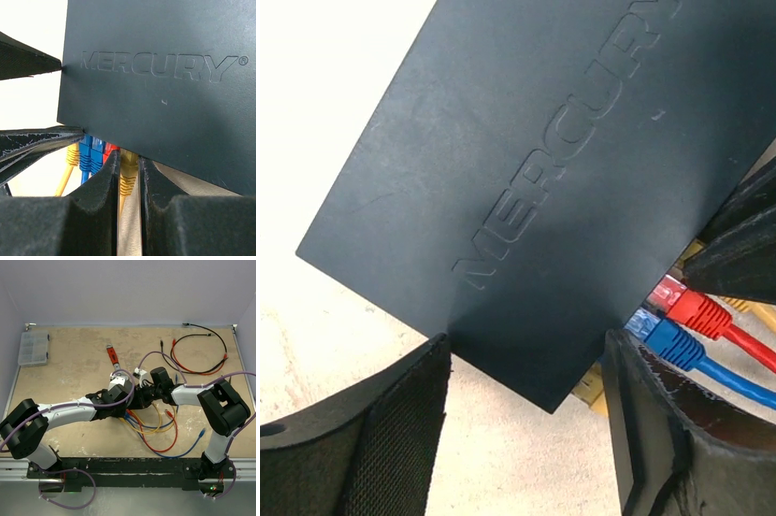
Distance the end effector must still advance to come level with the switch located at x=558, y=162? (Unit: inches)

Approx. 1.3 inches

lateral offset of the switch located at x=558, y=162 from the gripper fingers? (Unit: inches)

0.3 inches to the right

